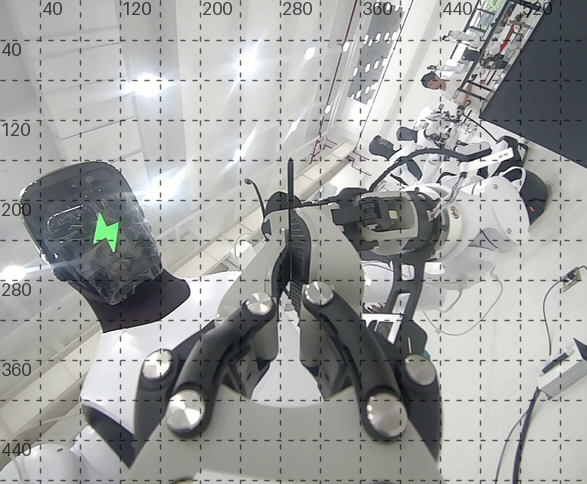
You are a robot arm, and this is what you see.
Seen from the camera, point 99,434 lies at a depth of 32 centimetres.
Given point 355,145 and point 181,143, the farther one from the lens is point 355,145.
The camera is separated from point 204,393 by 7 centimetres.
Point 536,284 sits 182 centimetres from the camera.
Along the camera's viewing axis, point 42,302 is 281 centimetres out.
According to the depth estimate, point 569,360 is 113 centimetres from the camera.
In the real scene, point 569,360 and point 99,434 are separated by 165 centimetres, point to point.
